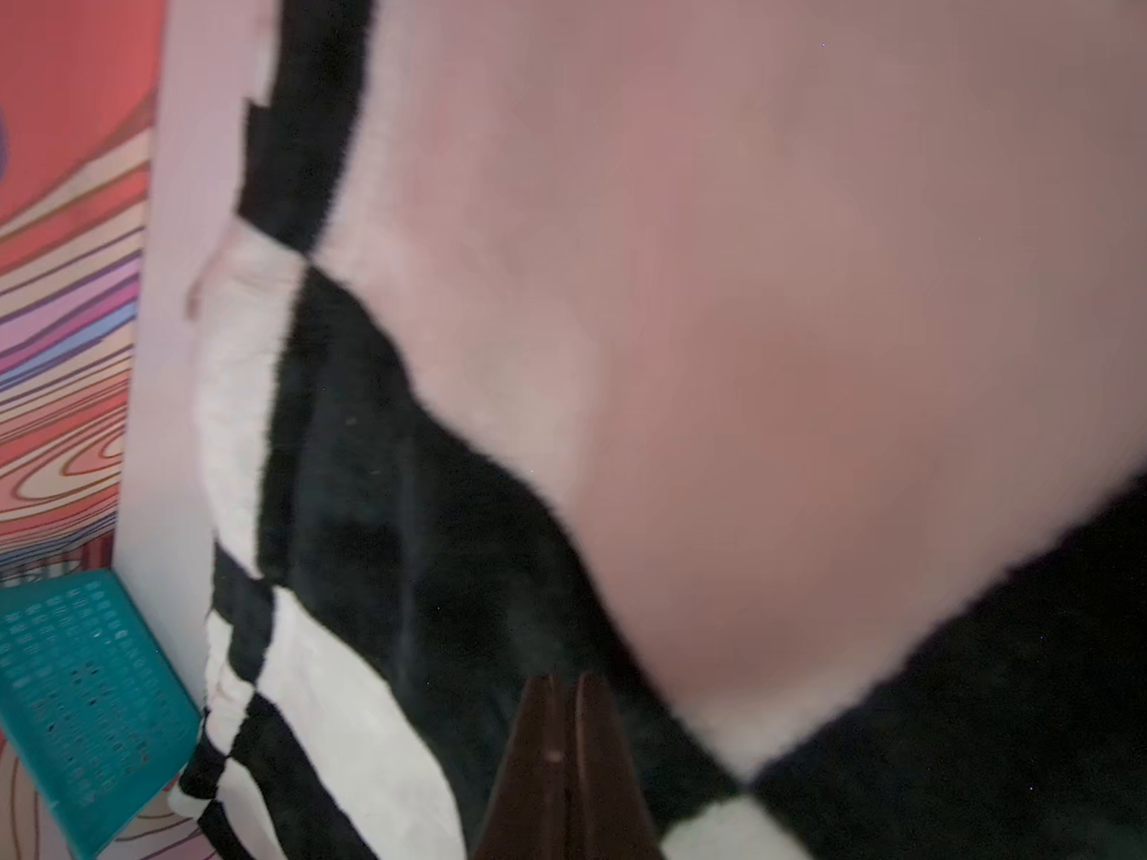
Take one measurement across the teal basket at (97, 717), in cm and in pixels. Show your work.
True size ≈ 22.2 cm
Edges: (17, 578), (147, 802)
Apparent size = √((147 − 17)² + (802 − 578)²) = 259 px
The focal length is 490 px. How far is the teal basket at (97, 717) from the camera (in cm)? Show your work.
Depth = focal length × true size ÷ apparent size = 490 × 22.2 ÷ 259 = 42.0 cm
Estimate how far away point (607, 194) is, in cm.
9.0
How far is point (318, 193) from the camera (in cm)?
13.4
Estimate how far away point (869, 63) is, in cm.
6.8
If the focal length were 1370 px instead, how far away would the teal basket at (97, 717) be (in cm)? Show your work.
Depth = focal length × true size ÷ apparent size = 1370 × 22.2 ÷ 259 = 117.4 cm
